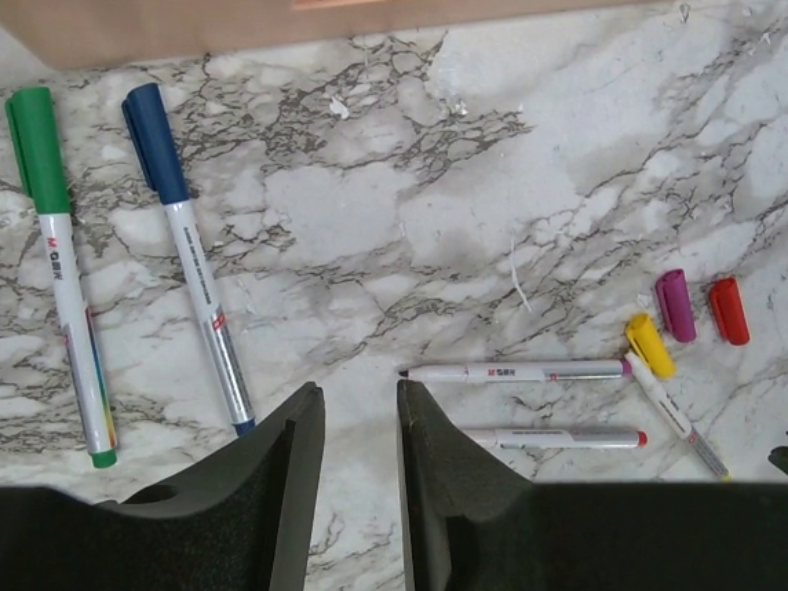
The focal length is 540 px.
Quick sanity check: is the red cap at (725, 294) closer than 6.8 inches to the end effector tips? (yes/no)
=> No
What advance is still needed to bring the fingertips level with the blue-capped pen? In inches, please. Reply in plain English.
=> Looks like 4.0 inches.
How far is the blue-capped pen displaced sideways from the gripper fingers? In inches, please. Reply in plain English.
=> Estimate: 3.1 inches left.
